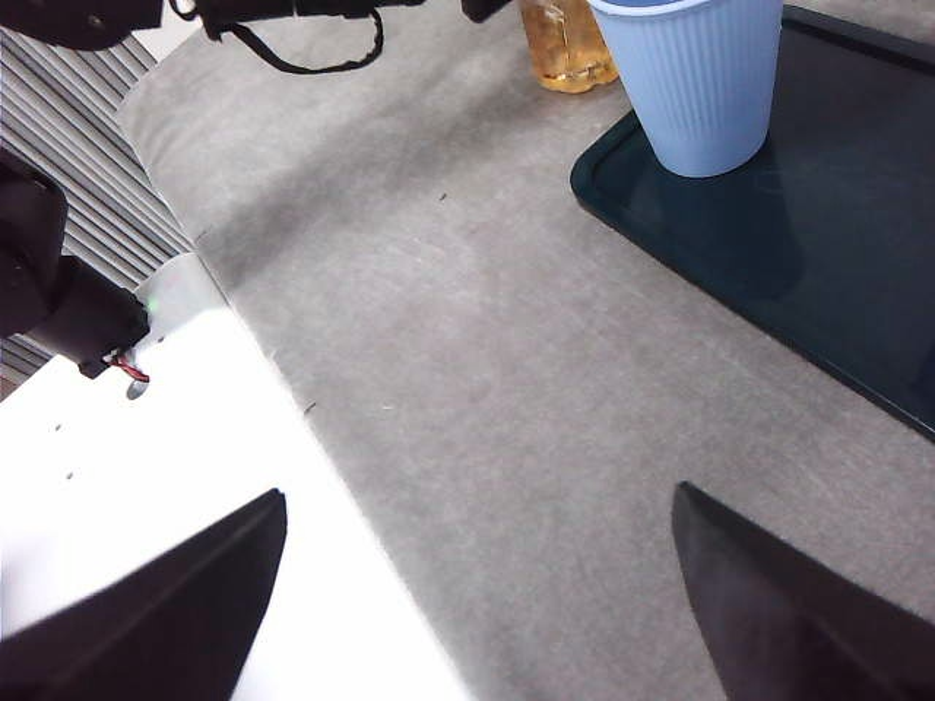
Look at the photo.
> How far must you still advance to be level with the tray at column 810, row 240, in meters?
0.193 m
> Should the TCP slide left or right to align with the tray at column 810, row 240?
right
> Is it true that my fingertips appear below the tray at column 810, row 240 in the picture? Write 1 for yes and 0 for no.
1
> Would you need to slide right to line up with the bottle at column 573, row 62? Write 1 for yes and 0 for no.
1
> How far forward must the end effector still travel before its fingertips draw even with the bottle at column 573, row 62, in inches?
13.2 in
